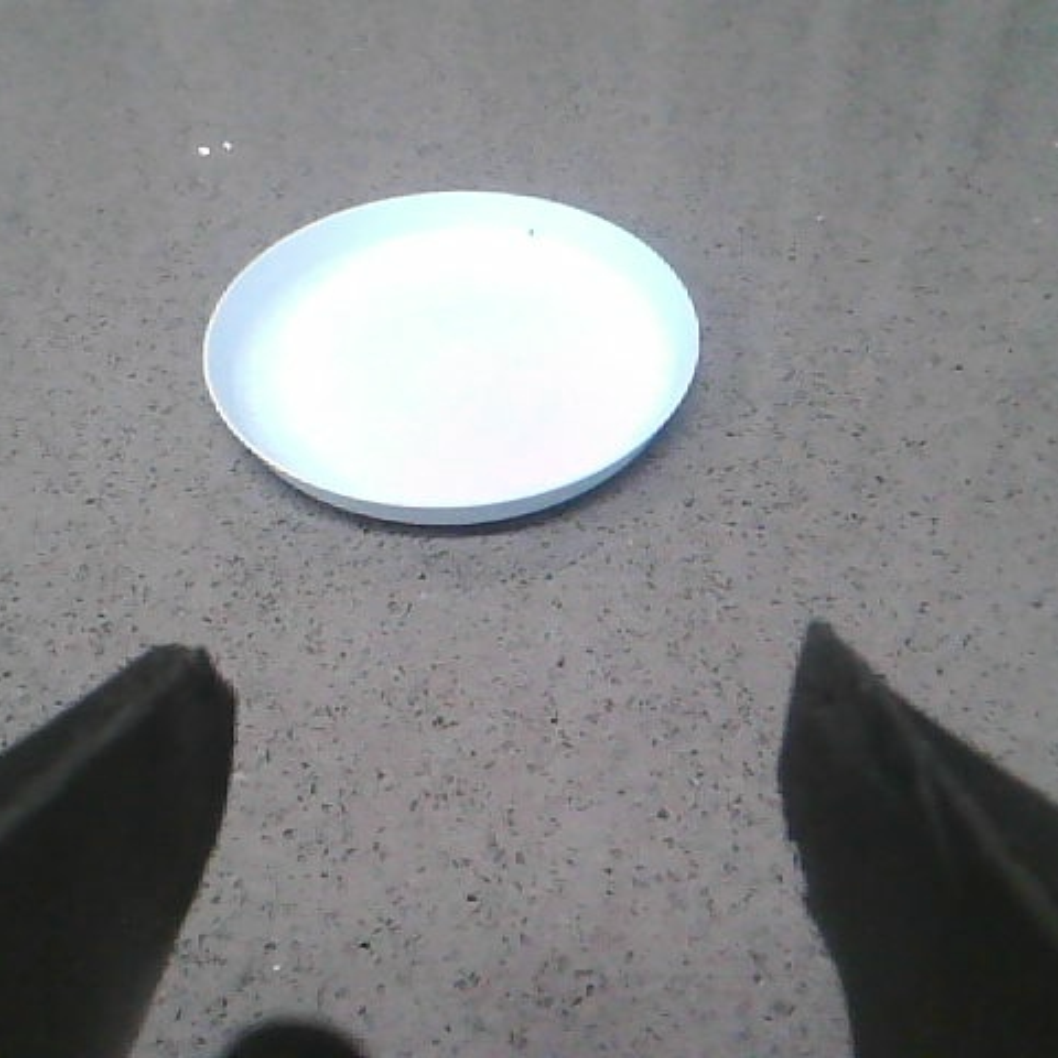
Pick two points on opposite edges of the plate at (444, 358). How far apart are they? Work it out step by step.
Actual span ≈ 18.0 cm
Opposite edges: (206, 358), (697, 358)
Span in the image = 697 - 206 = 491 px
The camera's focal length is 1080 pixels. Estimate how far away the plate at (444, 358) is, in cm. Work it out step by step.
Distance = focal length * actual span / span in the image = 1080 * 18.0 / 491 = 39.6 cm
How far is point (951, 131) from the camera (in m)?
0.536
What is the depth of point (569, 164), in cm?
52.4
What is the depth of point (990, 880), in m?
0.076
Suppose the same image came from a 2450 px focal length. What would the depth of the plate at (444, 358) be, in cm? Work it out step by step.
Distance = focal length * actual span / span in the image = 2450 * 18.0 / 491 = 89.8 cm
